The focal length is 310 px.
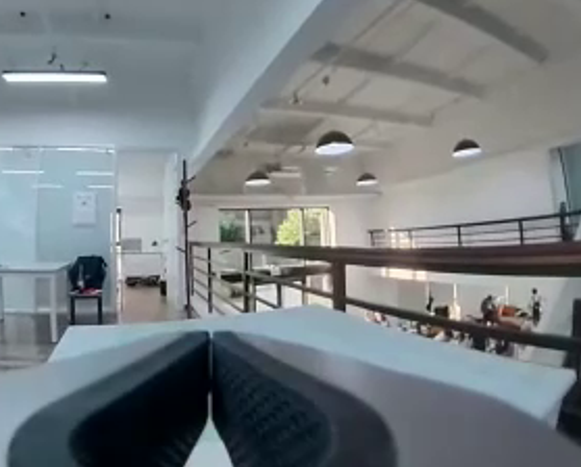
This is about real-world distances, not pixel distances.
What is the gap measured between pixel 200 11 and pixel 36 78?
2106 mm

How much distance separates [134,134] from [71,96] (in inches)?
43.91

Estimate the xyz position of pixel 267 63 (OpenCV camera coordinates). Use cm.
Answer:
(-11.0, -109.1, 186.1)

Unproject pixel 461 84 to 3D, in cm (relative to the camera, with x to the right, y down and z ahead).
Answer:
(341.7, -268.4, 556.8)

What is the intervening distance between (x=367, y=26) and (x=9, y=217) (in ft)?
18.28

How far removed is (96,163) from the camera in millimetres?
3765

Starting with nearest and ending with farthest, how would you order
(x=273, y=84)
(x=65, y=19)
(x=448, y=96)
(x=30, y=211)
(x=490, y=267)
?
(x=490, y=267)
(x=273, y=84)
(x=65, y=19)
(x=30, y=211)
(x=448, y=96)

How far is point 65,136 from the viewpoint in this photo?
3.49m

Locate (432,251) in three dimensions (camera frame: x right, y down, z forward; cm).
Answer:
(47.0, 6.6, 106.5)

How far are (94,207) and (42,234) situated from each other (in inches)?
32.30

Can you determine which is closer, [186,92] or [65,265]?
[65,265]

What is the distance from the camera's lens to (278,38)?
171.0 centimetres

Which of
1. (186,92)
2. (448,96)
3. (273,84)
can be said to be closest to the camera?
(273,84)

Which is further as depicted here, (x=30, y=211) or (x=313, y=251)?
(x=30, y=211)

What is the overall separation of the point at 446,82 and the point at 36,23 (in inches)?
263.02

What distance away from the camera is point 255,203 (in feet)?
20.63

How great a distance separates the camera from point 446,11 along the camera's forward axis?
339.7 centimetres

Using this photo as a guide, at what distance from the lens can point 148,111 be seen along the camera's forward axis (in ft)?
13.34

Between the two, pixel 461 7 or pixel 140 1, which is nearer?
pixel 140 1

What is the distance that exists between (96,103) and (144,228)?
2589 mm

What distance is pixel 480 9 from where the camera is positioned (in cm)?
351.1

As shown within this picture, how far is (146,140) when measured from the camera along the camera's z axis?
4065mm

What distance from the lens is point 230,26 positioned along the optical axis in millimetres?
2526
